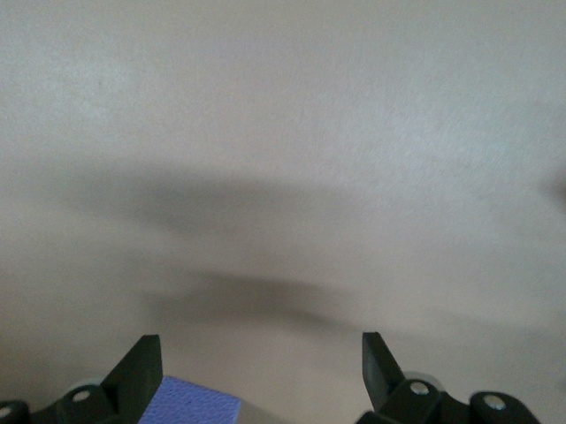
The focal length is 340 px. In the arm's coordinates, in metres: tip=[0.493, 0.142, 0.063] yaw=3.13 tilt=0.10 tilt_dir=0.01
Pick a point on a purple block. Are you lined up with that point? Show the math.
Purple block: pixel (190, 404)
Spot straight below the gripper: (278, 289)
Offset right in the image ≈ -0.060 m
Offset up in the image ≈ -0.077 m
Image right, in the arm's axes = (cos(yaw), sin(yaw)) = (cos(3.13), sin(3.13)) = (-1.000, 0.012)
Image up, in the arm's axes = (-sin(yaw), cos(yaw)) = (-0.012, -1.000)
Move = offset right * image right + offset up * image up = -0.060 * (-1.000, 0.012) + (-0.077) * (-0.012, -1.000) = (0.061, 0.076) m
New position = tip + move = (0.493, 0.142) + (0.061, 0.076) = (0.554, 0.218) m
Length of the move = sqrt(0.061^2 + 0.076^2) = 0.097 m
Lined up (within 0.02 m)? 0.097 >= 0.02, so no
